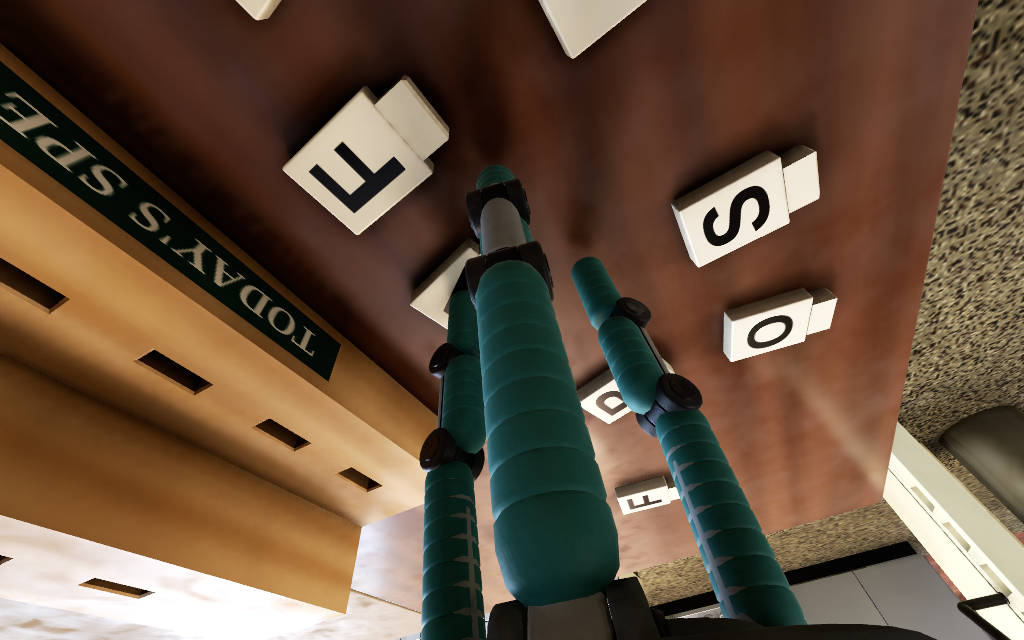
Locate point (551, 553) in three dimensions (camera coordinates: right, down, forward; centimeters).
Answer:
(0.4, 2.6, 4.5)

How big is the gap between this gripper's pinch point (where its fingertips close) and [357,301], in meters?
0.088

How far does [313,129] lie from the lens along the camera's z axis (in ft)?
0.502

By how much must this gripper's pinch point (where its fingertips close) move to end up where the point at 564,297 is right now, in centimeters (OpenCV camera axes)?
(2.5, 0.9, 4.1)

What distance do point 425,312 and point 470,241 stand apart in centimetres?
4.3

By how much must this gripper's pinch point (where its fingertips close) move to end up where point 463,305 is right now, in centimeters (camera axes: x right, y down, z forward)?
(-2.6, 1.4, 0.9)

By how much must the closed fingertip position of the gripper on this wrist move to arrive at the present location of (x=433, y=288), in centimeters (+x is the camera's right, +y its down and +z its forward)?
(-4.1, 0.6, 1.8)

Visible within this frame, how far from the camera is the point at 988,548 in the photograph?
1.423 metres

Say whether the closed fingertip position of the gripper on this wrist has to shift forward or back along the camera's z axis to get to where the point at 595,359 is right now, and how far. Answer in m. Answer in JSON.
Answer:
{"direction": "forward", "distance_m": 0.075}

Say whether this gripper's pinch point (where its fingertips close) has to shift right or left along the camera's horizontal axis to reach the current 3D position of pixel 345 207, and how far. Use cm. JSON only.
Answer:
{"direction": "left", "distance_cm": 7.1}

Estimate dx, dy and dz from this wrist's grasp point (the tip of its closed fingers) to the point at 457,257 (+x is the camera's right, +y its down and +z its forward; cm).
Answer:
(-2.8, -0.7, 0.9)

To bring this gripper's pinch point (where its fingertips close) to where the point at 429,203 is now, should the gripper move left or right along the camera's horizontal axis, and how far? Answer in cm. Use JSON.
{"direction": "left", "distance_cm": 3.9}

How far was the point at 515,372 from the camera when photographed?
63 mm

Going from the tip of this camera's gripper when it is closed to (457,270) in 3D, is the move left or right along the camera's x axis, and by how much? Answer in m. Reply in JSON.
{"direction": "left", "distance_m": 0.029}

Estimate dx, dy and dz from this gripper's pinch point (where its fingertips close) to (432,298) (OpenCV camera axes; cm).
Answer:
(-4.2, 1.1, 2.1)

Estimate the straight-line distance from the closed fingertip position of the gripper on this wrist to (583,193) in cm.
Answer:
4.6

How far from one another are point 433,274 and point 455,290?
1.3 centimetres

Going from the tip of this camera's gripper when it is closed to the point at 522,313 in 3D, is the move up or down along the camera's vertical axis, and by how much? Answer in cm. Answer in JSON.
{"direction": "down", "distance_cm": 2.0}

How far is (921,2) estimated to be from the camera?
0.476 feet

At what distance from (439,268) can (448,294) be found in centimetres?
1.3
